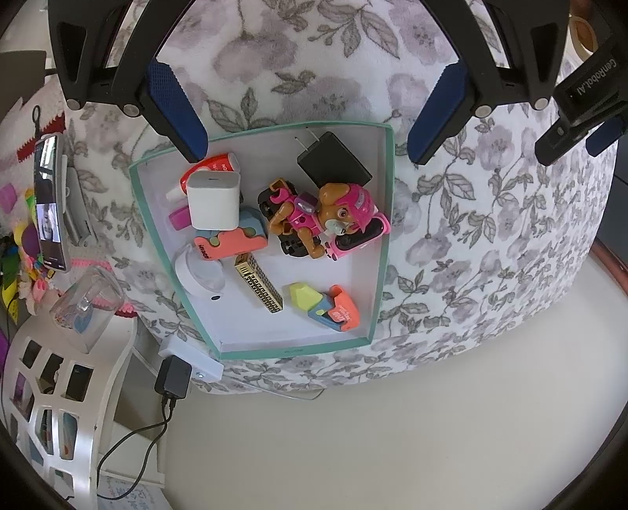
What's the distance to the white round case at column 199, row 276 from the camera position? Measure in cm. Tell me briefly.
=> Somewhere near 22.1 centimetres.
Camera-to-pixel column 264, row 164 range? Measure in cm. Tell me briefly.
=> I'd say 21.0 centimetres.
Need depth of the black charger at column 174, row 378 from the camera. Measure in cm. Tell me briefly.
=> 27.8 centimetres or so.
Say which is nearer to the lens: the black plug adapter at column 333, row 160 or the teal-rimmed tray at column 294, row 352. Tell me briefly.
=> The black plug adapter is closer to the camera.
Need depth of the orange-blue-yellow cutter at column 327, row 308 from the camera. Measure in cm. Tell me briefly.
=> It's 28.6 centimetres away.
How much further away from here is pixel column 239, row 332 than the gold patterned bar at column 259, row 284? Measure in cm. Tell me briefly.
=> It's 7.2 centimetres deeper.
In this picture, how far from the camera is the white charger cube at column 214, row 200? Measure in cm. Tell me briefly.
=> Looks like 17.5 centimetres.
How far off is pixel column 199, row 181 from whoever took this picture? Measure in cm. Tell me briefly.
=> Around 17.1 centimetres.
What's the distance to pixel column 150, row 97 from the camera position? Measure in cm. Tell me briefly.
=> Approximately 5.7 centimetres.
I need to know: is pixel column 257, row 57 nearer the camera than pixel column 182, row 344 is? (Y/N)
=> Y
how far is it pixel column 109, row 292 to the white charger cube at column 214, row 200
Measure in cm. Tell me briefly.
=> 28.0 centimetres or so.
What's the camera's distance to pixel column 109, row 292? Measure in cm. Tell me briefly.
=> Depth: 27.0 centimetres.
